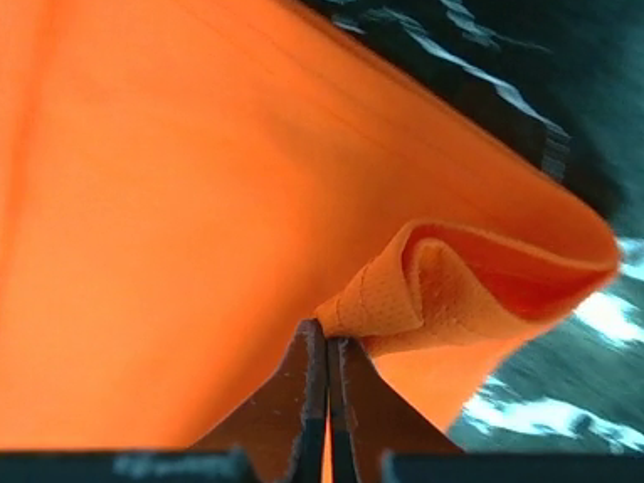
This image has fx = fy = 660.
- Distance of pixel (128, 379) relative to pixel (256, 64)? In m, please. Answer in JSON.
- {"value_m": 0.144}
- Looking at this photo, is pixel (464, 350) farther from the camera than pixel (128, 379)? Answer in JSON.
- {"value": false}
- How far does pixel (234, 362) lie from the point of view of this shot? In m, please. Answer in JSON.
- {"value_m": 0.226}
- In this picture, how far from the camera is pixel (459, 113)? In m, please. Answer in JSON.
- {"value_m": 0.155}
